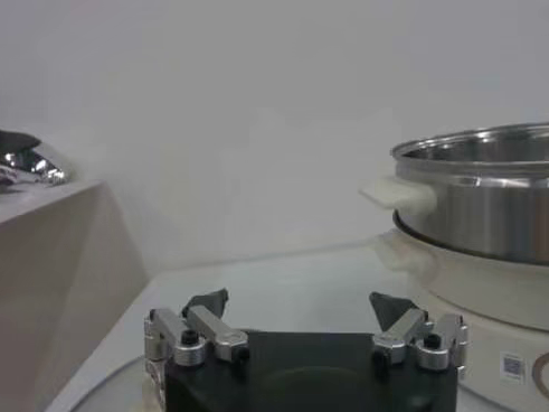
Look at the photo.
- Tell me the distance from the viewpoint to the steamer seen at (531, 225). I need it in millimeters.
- roughly 255 millimeters
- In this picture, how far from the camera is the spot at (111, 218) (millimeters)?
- roughly 757 millimeters
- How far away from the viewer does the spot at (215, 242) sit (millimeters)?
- roughly 754 millimeters
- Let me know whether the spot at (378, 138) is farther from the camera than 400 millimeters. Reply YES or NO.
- YES
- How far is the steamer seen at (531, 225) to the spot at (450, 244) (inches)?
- roughly 2.5 inches
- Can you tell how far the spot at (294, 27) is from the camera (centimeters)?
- roughly 64.9 centimeters
